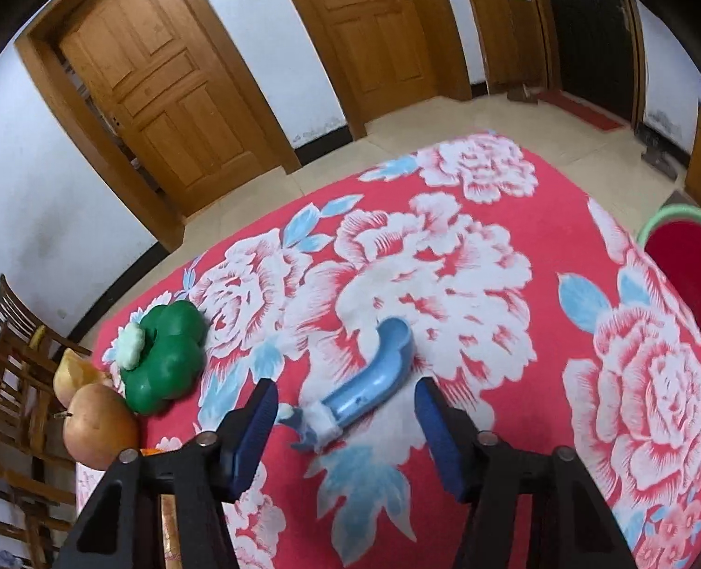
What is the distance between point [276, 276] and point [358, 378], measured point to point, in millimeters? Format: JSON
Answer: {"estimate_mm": 109}
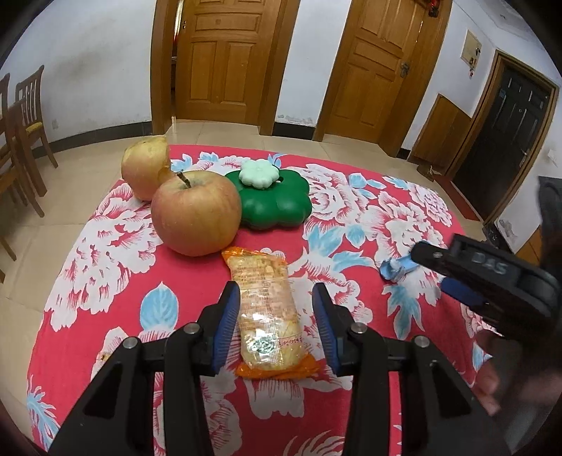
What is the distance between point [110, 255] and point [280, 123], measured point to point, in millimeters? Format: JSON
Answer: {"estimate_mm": 1692}
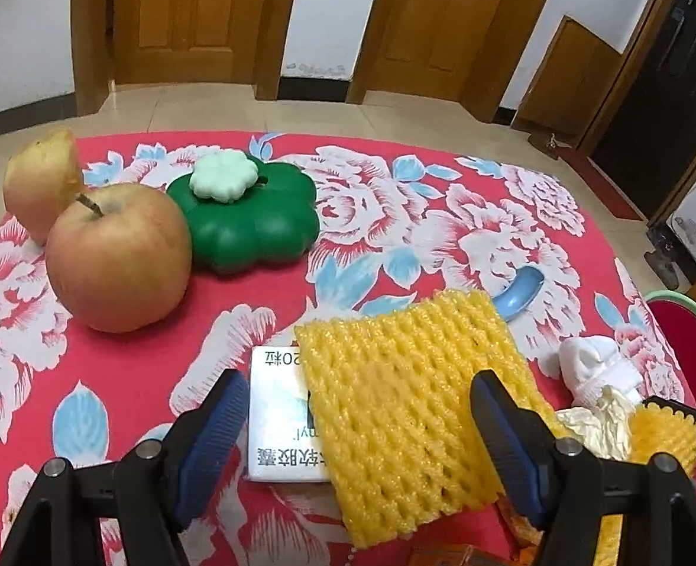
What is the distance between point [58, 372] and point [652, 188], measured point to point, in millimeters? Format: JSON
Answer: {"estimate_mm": 2908}
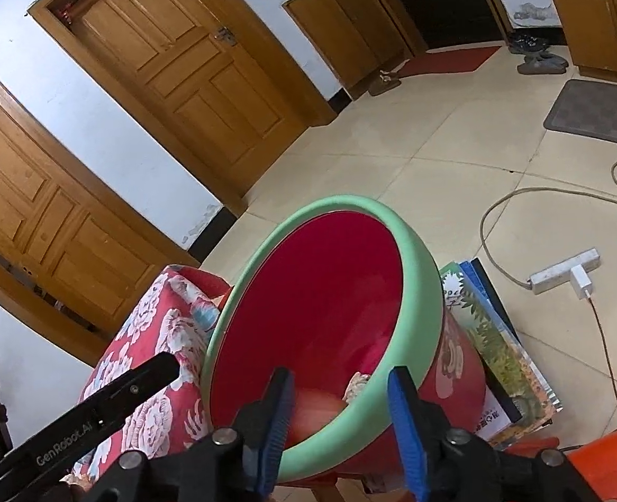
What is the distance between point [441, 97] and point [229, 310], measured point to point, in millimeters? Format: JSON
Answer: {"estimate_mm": 1624}
